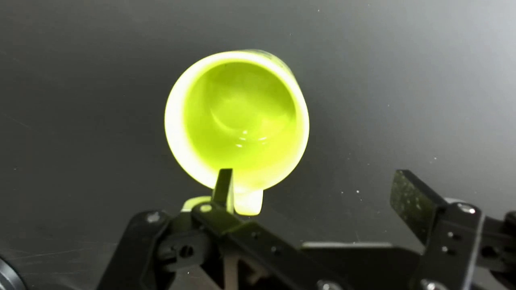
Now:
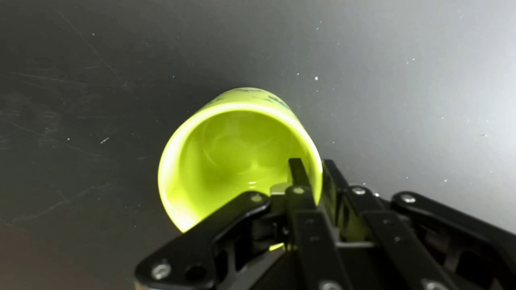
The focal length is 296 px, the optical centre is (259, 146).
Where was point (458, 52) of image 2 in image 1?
[474, 142]
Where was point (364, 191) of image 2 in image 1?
on the gripper
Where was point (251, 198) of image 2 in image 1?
on the gripper
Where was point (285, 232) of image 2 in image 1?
on the gripper
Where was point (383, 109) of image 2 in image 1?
hidden
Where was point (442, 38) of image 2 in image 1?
[457, 136]
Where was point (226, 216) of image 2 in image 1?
on the gripper
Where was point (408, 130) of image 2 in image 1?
hidden
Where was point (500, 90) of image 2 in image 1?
out of view
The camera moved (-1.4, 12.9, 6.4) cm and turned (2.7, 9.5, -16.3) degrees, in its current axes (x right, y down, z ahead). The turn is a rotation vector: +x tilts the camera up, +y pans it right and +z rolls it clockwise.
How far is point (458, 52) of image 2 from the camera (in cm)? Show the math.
Same point in image 1: (474, 142)
Lens distortion: small
With the camera's turn undone = (474, 142) rotated by (-2.7, -9.5, 16.3) degrees = (399, 204)
Disparity in y = 204 - 52 = 152 px
Pixels from centre = 204 - 146 = 58 px
Depth = (focal length × move down - pixels from centre × move ahead) / disparity = (296 × 12.9 - 58 × 6.4) / 152 = (3818.4 - 371.2) / 152 = 3447.2 / 152 = 22.7 cm
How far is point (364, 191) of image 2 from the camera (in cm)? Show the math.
Same point in image 1: it moves with the camera, so can't triangulate
Depth by eye ≈ 12.8 cm
